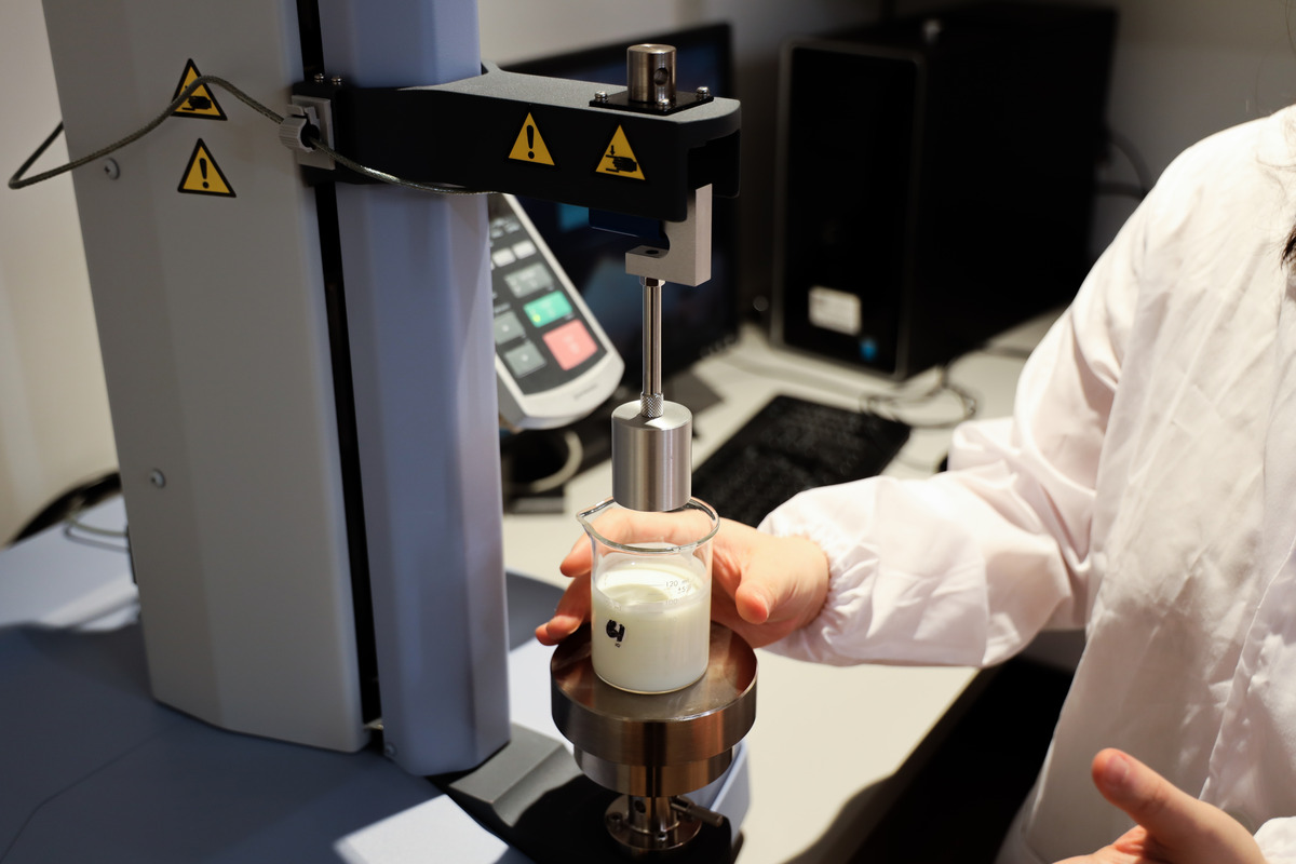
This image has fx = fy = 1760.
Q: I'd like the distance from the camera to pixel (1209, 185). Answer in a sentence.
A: Pixel (1209, 185) sits 99.4 cm from the camera.
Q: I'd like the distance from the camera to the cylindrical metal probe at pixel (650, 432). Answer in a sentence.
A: The cylindrical metal probe at pixel (650, 432) sits 78.1 cm from the camera.
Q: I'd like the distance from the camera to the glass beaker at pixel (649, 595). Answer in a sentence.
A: The glass beaker at pixel (649, 595) sits 83.6 cm from the camera.
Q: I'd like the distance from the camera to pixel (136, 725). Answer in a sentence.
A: Pixel (136, 725) sits 96.9 cm from the camera.
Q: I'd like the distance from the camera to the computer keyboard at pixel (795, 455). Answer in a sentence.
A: The computer keyboard at pixel (795, 455) sits 139.2 cm from the camera.
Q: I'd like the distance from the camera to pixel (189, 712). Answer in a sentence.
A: Pixel (189, 712) sits 97.4 cm from the camera.
